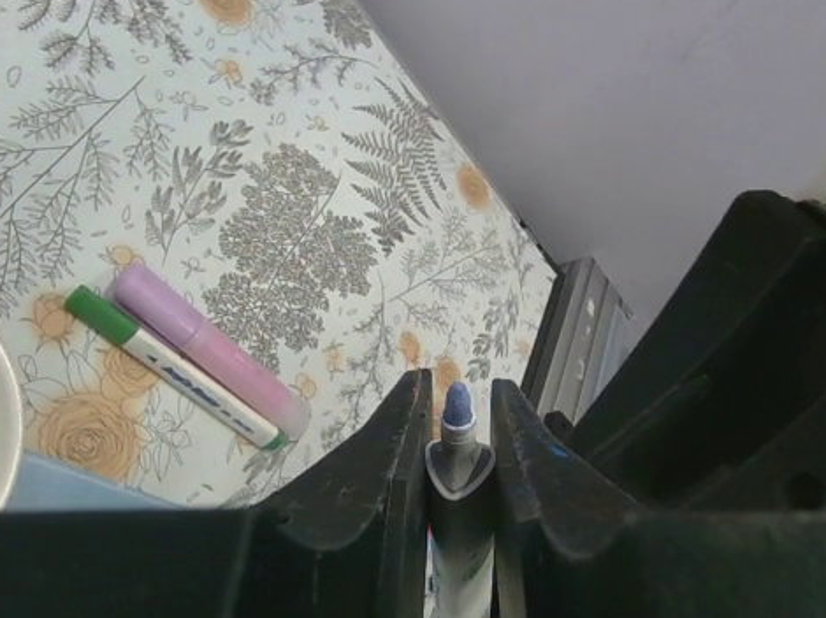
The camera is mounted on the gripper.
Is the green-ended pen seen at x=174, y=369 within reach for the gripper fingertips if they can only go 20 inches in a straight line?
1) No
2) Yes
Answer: 2
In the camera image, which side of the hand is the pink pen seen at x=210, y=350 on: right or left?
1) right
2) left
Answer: 2
